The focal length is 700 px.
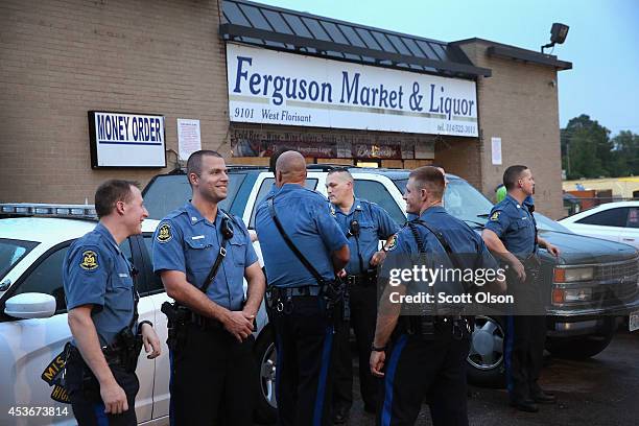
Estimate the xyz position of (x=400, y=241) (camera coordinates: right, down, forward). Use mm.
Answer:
(445, 158, 3867)

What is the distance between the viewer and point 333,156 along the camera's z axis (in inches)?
591

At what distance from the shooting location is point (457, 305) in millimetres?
3898

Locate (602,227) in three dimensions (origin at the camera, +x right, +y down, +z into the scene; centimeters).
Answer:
(423, 21, 1050)

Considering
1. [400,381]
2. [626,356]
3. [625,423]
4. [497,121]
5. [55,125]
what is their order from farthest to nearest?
[497,121], [55,125], [626,356], [625,423], [400,381]

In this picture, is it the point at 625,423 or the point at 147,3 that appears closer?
the point at 625,423

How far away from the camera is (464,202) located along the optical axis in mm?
7641

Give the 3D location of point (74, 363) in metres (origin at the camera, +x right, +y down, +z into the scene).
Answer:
(-1.14, 0.71, 3.29)

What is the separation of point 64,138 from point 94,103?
2.29ft

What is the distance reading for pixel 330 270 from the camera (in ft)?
14.7

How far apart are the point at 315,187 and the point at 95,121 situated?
4627 millimetres

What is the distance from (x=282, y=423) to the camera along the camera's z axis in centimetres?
457

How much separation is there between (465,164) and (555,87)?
181 inches

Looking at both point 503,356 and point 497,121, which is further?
point 497,121

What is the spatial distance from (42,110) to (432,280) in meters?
7.48

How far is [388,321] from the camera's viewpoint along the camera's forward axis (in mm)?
3807

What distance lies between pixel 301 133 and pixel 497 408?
868 cm

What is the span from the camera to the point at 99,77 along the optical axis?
33.7ft

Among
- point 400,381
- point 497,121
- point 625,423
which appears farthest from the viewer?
point 497,121

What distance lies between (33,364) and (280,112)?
365 inches

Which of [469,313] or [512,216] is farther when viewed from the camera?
[512,216]

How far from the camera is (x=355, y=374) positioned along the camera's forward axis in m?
7.32

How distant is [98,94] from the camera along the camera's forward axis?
1023 centimetres
